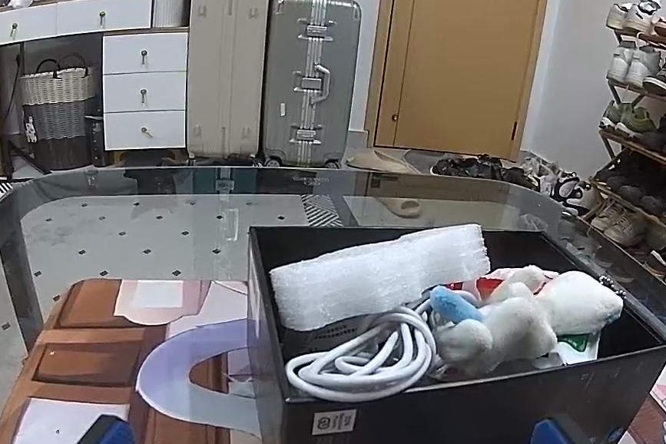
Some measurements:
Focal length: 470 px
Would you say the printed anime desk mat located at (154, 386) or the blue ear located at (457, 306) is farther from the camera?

The printed anime desk mat.

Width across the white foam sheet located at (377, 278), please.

27 millimetres.

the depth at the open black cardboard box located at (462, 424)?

153 millimetres.

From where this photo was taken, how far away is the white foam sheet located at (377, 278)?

171 millimetres.

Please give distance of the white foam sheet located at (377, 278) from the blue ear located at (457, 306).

32 millimetres.

